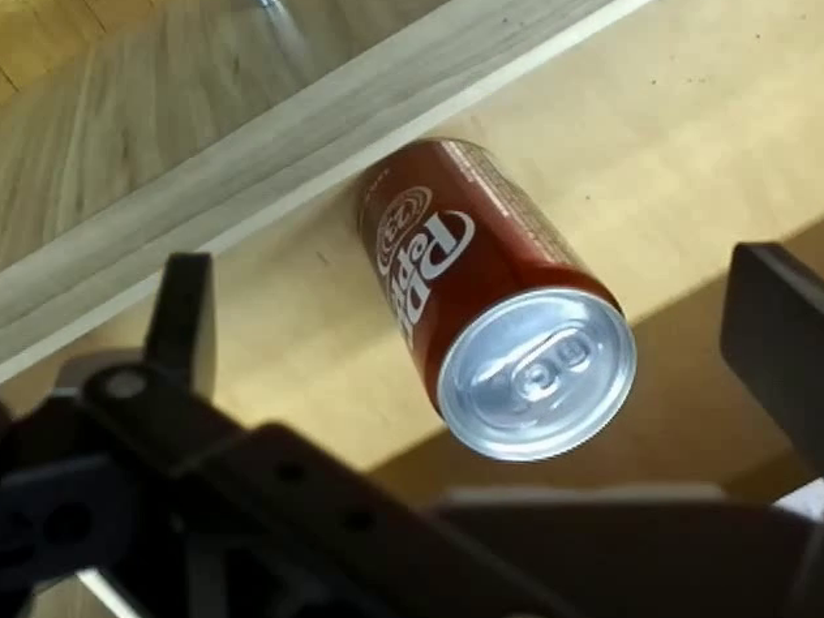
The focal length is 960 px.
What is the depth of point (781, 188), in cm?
35.6
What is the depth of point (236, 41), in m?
0.254
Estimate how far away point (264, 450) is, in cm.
9.6
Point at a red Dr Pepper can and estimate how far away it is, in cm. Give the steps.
Pixel: (511, 321)
Opposite edges: (407, 338), (576, 254)
Size in pixels = √((576 − 407)² + (338 − 254)²) = 189 px
True size ≈ 5.4 cm
Distance = focal length × true size ÷ size in pixels = 960 × 5.4 ÷ 189 = 27.4 cm
